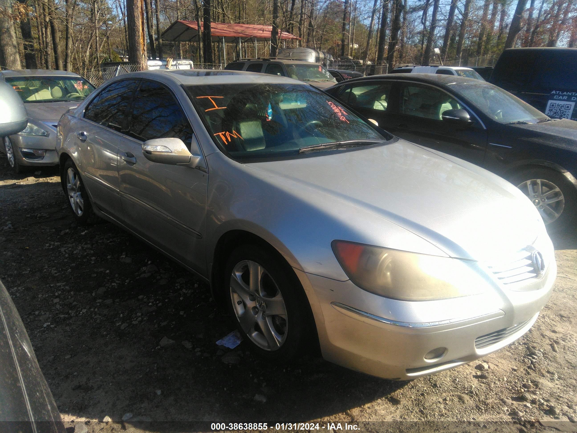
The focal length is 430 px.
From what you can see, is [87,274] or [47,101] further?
[47,101]

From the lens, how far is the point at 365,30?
186ft

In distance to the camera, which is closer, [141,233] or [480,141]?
[141,233]

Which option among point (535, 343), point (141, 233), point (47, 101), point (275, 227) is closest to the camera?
point (275, 227)

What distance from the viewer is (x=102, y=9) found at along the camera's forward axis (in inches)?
814

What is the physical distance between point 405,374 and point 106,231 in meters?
3.54

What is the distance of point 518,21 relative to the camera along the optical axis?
1778 centimetres

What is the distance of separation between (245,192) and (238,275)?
51cm

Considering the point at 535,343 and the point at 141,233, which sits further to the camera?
the point at 141,233

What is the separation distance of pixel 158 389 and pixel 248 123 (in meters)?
1.78

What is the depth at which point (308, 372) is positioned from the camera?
2512mm

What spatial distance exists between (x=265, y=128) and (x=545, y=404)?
2366 millimetres

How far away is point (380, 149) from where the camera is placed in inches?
125

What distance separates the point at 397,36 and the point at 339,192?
842 inches

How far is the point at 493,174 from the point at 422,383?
163 centimetres

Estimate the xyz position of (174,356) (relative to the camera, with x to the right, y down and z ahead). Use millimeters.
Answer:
(-694, 852, 2611)

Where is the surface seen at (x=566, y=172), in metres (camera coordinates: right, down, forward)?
(2.85, -0.45, 4.42)

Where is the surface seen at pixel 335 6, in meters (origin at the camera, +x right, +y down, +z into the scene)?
(3.30, -14.66, 30.02)

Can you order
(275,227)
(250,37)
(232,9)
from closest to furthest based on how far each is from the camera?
(275,227) → (250,37) → (232,9)

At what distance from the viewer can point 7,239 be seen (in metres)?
4.31

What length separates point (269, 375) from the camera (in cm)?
248

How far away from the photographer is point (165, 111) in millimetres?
3201

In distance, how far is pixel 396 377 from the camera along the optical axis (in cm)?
201
